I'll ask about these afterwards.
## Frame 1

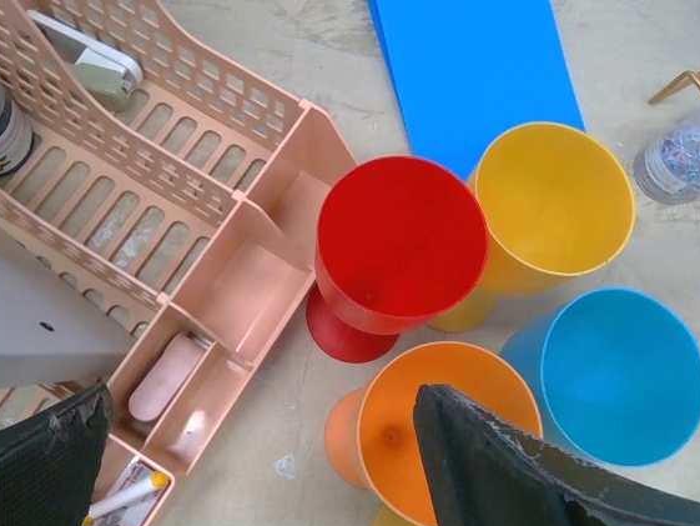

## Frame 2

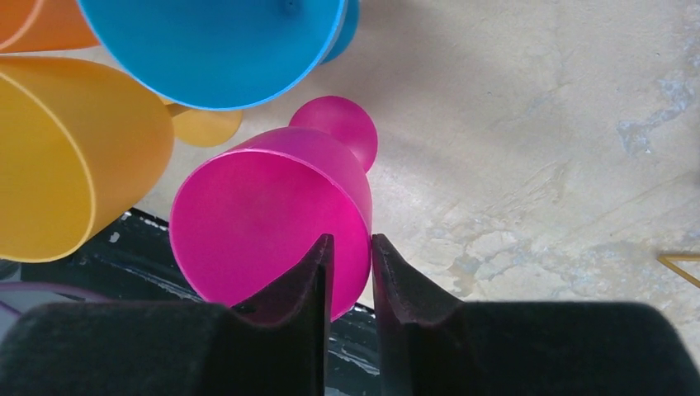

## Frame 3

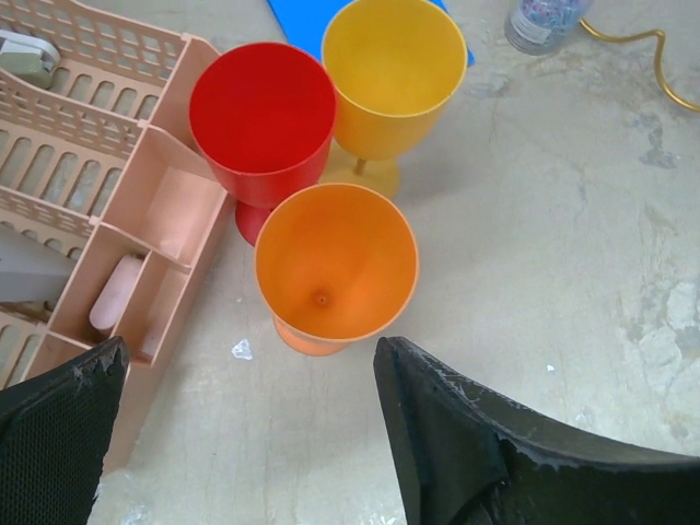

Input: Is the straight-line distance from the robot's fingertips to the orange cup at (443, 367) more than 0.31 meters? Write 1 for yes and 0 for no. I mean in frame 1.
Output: 0
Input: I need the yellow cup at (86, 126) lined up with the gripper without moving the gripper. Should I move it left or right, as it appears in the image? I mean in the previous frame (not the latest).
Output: right
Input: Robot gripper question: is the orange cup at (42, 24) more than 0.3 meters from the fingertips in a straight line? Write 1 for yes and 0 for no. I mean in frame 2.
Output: 0
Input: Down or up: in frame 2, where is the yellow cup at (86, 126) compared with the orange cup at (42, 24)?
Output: down
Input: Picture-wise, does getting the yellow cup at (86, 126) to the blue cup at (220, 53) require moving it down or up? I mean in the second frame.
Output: up
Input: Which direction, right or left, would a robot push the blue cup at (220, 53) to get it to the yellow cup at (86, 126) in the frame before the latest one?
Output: left
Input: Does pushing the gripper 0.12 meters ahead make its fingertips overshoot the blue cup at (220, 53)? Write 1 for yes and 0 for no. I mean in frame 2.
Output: 1
